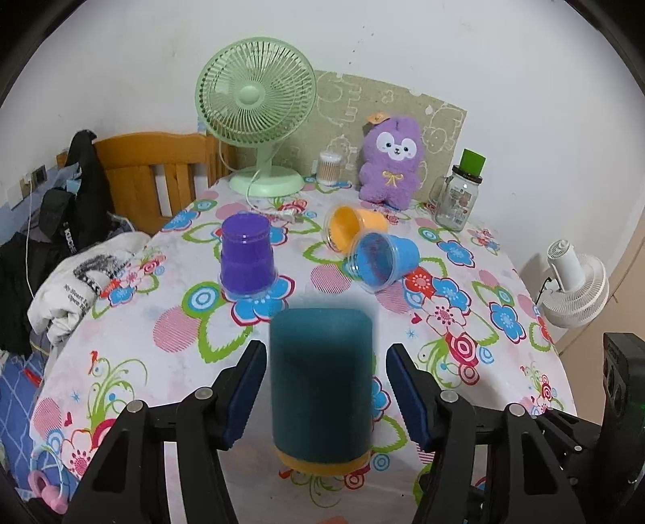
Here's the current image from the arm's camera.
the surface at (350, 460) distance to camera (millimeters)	95
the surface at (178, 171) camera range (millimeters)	590
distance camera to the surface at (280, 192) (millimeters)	499
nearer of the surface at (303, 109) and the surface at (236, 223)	surface at (236, 223)
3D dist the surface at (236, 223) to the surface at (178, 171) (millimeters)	546
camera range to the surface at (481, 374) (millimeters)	241
